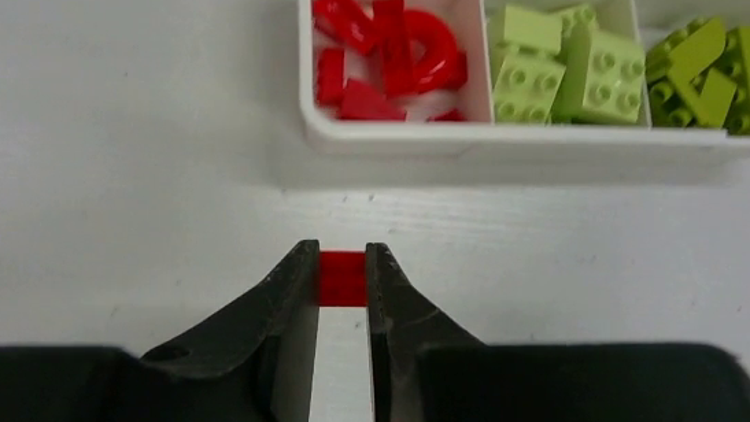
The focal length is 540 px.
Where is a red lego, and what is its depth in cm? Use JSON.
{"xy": [339, 17], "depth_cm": 24.5}
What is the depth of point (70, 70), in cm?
24.6
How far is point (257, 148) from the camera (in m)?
0.26
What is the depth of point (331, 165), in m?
0.27
